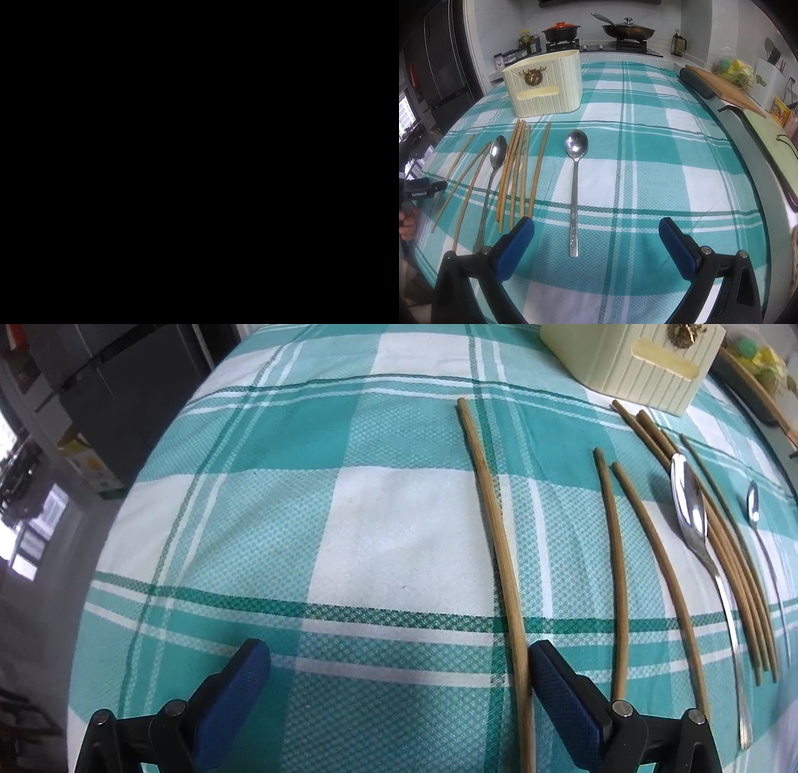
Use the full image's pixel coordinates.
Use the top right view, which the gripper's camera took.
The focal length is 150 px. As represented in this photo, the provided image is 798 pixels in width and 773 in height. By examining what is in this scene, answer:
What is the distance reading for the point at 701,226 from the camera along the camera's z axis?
0.146 metres

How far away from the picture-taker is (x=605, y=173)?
20.3 cm

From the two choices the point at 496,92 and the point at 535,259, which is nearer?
the point at 535,259

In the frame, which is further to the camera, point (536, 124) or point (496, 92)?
point (496, 92)

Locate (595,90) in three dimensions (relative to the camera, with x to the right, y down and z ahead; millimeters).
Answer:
(-1, -218, 371)

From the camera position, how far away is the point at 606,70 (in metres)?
0.500

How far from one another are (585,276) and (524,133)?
26.0 centimetres

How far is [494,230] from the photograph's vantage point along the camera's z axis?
0.502 ft

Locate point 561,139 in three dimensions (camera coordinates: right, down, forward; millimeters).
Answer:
(-57, -56, 251)

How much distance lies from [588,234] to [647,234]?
0.206 ft

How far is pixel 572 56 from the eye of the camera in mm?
218

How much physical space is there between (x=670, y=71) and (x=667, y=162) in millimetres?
596

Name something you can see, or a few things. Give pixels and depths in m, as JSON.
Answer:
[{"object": "cream holder", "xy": [543, 82], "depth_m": 0.245}, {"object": "spoon", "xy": [575, 179], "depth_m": 0.198}]

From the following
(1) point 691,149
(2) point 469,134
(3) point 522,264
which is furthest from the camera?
(2) point 469,134

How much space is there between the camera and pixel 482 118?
0.341 metres

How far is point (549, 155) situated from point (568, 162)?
0.119 ft

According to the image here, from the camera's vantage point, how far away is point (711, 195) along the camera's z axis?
169 millimetres

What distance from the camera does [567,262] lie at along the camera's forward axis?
13.5cm
